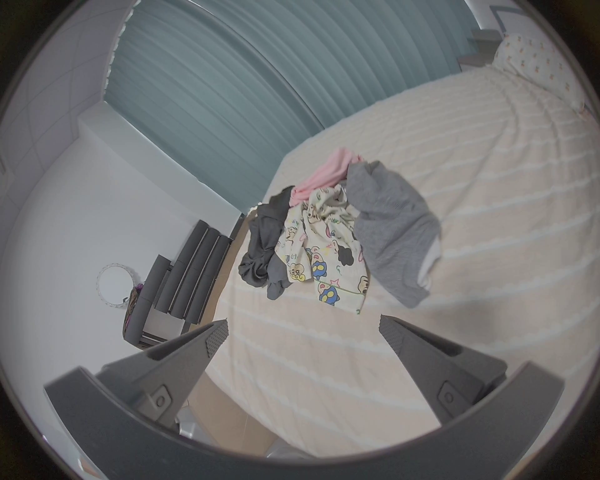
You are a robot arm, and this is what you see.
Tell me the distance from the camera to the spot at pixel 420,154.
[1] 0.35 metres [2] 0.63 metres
1
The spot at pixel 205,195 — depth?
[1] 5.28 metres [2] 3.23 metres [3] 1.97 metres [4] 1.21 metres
3
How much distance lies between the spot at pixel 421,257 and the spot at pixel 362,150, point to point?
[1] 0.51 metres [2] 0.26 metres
1
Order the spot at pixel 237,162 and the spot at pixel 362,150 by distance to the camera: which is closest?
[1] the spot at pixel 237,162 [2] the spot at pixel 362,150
2
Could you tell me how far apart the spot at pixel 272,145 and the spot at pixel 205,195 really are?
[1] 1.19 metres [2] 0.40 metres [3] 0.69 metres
1
